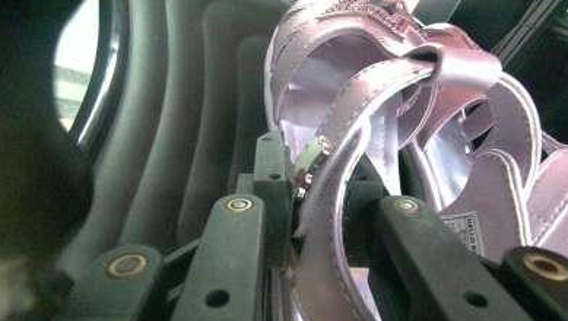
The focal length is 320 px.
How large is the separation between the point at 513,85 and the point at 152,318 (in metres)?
0.12

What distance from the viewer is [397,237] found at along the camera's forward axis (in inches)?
2.62

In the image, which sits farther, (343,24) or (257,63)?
(257,63)

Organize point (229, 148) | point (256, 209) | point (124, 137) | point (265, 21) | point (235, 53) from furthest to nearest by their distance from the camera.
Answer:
point (265, 21) → point (235, 53) → point (229, 148) → point (124, 137) → point (256, 209)

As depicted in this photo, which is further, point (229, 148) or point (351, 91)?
point (229, 148)

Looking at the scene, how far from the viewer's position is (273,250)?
8.3 centimetres

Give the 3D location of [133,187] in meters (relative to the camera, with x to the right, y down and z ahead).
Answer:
(-0.061, 0.011, 0.129)

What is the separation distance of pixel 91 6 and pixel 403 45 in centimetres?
15.2

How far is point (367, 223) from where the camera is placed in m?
0.09

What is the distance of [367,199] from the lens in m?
0.08

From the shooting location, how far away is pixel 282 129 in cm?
12.5

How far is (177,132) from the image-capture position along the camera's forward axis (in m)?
0.15

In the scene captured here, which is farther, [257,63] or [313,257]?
[257,63]

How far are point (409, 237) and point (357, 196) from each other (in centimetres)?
2.0

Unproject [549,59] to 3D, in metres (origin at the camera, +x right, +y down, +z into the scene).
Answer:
(0.959, -0.366, 1.135)

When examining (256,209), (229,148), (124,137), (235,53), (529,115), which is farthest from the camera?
(235,53)

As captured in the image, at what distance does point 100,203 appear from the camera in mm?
120

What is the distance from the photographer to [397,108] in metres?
0.12

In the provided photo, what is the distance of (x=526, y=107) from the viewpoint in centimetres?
10.0

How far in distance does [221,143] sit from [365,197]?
0.09m

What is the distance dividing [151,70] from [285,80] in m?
0.08

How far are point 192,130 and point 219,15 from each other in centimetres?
8.3

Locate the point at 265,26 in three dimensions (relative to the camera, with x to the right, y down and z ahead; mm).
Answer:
(-12, -85, 203)
